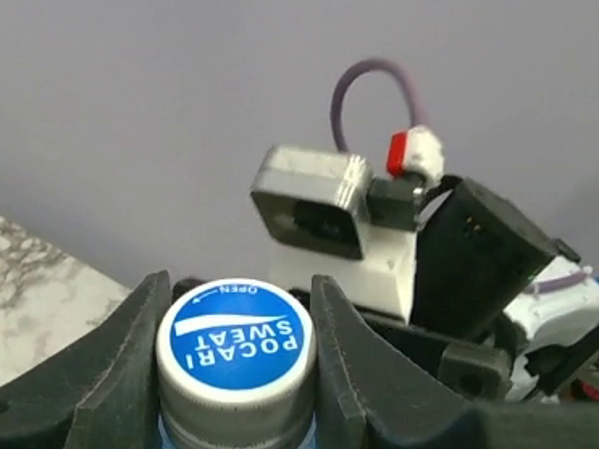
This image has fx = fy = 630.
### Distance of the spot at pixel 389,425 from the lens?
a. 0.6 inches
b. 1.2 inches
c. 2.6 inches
c

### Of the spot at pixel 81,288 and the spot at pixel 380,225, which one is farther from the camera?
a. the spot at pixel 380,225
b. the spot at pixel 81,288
b

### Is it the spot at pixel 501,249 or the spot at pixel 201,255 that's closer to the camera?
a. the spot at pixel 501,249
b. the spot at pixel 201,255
a

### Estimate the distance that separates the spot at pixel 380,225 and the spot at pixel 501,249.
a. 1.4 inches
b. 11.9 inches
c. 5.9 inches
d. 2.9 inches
d

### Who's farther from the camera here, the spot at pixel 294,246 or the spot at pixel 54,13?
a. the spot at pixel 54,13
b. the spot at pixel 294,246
a

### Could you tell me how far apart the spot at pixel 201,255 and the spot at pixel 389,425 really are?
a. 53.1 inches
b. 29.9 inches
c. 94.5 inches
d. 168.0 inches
b

